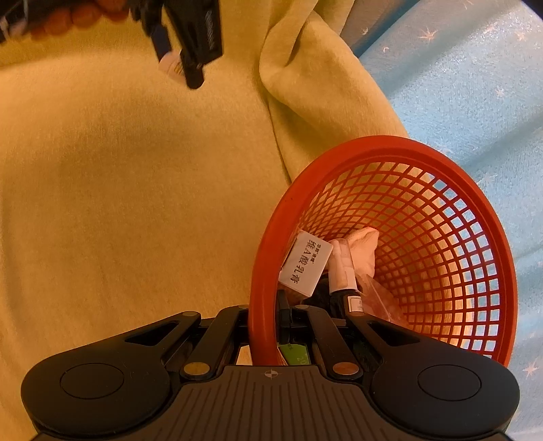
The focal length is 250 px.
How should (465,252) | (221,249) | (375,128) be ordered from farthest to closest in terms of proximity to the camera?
(221,249)
(375,128)
(465,252)

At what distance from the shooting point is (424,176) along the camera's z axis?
0.129 meters

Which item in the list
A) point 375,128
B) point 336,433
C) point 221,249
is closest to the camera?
point 336,433

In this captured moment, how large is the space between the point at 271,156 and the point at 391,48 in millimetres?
329

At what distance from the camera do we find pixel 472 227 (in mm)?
125

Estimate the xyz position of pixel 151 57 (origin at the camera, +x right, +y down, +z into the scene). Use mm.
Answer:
(-154, -259, 263)

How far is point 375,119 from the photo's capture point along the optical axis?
0.191 metres

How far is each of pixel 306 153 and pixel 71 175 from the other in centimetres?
27.4

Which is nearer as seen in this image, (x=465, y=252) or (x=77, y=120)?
(x=465, y=252)

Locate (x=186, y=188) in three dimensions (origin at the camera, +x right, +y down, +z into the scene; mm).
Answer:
(-80, -57, 263)

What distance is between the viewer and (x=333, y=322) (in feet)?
0.276

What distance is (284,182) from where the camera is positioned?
31.3 centimetres

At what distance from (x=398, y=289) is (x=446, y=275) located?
53 millimetres

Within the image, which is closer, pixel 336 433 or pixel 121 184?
pixel 336 433

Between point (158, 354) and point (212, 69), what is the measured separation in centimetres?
36.2

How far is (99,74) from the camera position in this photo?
0.229 m

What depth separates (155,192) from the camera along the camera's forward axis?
0.247 meters

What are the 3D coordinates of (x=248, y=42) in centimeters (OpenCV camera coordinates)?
(-1.7, -28.4, 27.9)

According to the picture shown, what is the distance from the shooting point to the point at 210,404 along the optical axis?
0.143 ft

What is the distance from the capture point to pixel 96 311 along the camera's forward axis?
0.196 meters

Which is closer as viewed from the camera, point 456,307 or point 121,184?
point 456,307

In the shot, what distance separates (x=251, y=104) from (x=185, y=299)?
26.6cm

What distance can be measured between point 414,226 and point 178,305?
0.224 metres
